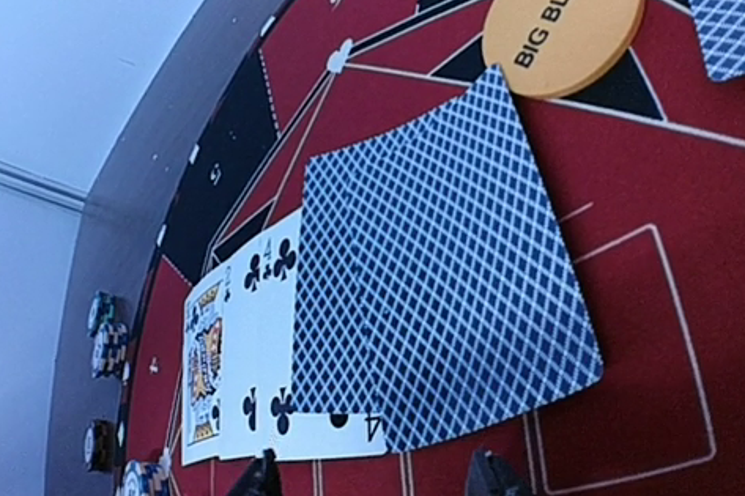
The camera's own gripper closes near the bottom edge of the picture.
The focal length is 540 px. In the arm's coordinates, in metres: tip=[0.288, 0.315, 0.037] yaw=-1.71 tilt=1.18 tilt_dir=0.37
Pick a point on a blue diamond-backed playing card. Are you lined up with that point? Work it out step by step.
Blue diamond-backed playing card: at (471, 301)
Going straight down, the gripper lands at: (463, 477)
Gap right in the image ≈ 0.010 m
Gap up in the image ≈ 0.039 m
Image right, in the arm's axes = (cos(yaw), sin(yaw)) = (cos(-1.71), sin(-1.71)) = (-0.139, -0.990)
Image up, in the arm's axes = (-sin(yaw), cos(yaw)) = (0.990, -0.139)
Move = gap right × image right + gap up × image up = 0.010 × (-0.139, -0.990) + 0.039 × (0.990, -0.139) = (0.037, -0.015) m
Target = tip + move = (0.288, 0.315) + (0.037, -0.015) = (0.325, 0.300) m
Distance to move = √(0.037² + (-0.015)²) = 0.040 m
Lined up (within 0.02 m)? 0.040 ≥ 0.02, so no
